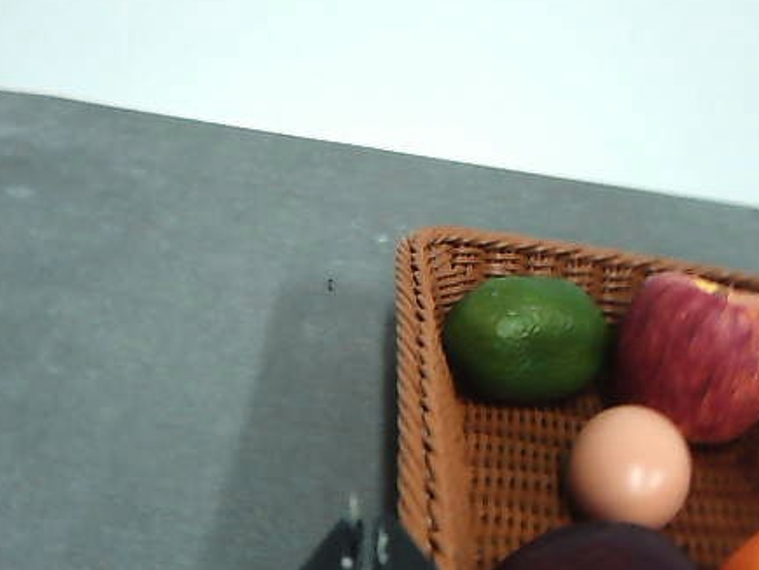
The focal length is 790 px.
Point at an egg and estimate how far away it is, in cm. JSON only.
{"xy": [630, 465], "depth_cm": 28.5}
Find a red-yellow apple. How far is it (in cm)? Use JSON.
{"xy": [702, 354], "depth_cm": 33.0}
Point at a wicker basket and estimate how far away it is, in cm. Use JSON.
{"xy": [443, 458], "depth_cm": 24.6}
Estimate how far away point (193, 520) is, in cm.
29.3
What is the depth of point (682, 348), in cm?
33.4
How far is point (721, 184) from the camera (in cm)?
72.6
